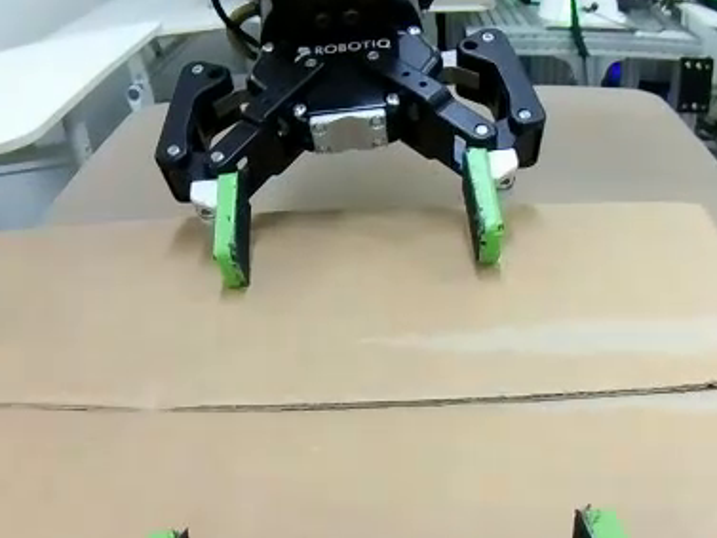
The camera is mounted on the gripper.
Could you figure out which of point (198,19) and point (681,263) is farther away? Answer in a sentence.
Point (198,19) is further away.
How far does point (316,339) lie from the point of view of this shot? Tell me briefly.
Somewhere near 22.2cm.
How much distance separates the camera from point (575,23)? Tell me briefly.
140.9cm or so.
